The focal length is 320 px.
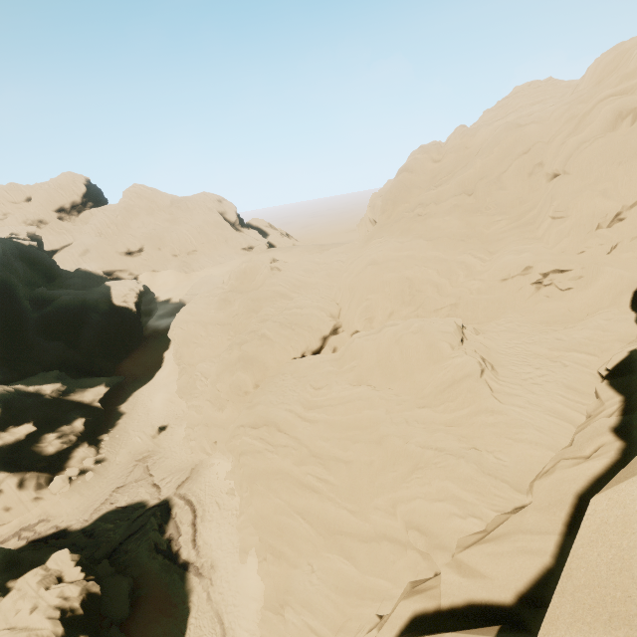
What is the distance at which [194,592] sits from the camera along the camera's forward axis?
850 inches

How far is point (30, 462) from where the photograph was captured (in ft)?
102

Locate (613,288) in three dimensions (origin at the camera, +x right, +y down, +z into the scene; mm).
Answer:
(16881, -1736, 18219)

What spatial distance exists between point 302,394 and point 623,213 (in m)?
22.0

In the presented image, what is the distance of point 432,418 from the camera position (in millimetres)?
15852

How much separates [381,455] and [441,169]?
25064 mm

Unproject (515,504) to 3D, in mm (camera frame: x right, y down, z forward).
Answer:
(7035, 6643, 11398)

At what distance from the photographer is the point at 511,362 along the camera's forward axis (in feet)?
54.3

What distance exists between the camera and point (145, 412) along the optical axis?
42.8 metres

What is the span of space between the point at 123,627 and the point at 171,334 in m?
30.7

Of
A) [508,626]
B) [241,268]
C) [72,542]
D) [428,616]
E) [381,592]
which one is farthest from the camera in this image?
[241,268]

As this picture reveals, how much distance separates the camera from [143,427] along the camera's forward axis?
3972cm

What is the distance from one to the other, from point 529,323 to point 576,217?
688 centimetres

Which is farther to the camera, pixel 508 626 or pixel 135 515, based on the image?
pixel 135 515

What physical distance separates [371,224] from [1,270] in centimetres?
5135

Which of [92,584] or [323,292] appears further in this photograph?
[323,292]

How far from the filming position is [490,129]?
26.0 m

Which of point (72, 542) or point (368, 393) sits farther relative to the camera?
point (72, 542)

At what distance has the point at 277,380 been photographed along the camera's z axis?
2439 centimetres

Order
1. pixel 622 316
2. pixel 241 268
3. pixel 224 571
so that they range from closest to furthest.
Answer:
pixel 622 316
pixel 224 571
pixel 241 268

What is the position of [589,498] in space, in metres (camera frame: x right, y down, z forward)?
(5.03, 3.33, 5.90)

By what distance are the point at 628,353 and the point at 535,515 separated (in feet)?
36.0

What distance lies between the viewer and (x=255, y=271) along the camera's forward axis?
40500 mm
